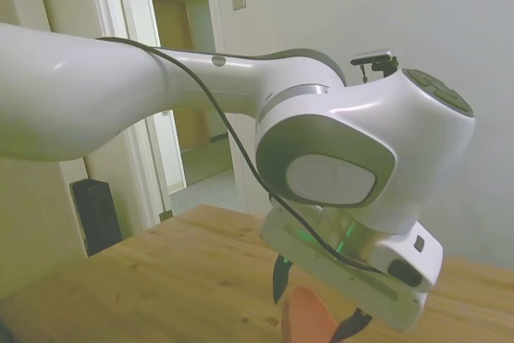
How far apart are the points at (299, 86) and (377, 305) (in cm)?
25.7
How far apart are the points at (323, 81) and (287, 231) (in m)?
0.188
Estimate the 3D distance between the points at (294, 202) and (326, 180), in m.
0.128
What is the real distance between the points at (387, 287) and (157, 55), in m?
0.336
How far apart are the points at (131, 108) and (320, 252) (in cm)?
25.6
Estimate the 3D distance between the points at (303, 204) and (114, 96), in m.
0.231
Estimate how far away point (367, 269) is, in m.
0.389
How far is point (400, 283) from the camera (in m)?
0.359
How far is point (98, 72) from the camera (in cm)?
28.4
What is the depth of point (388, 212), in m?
0.326
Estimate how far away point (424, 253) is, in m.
0.354
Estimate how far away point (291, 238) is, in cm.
42.8
